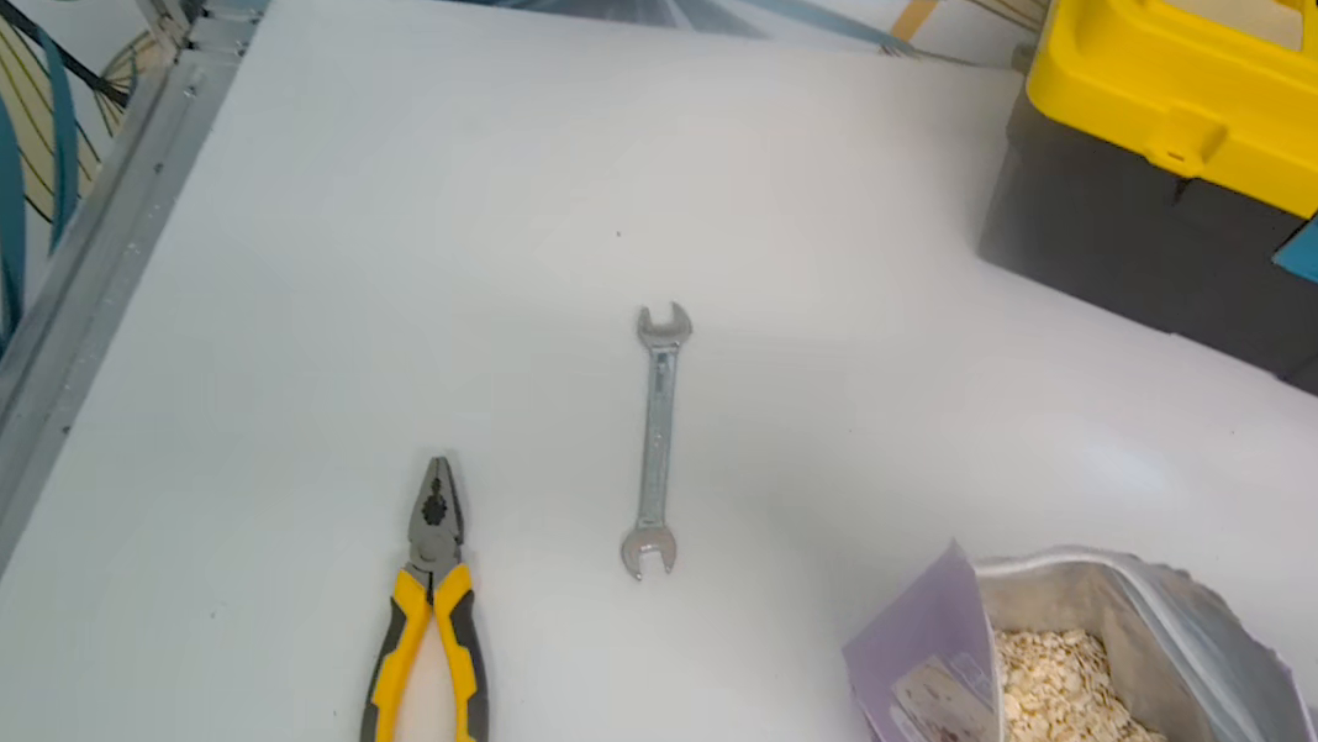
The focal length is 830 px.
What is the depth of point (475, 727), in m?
0.356
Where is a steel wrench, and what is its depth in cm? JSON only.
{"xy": [648, 535], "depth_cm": 41.4}
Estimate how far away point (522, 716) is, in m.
0.372
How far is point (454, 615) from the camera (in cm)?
37.4
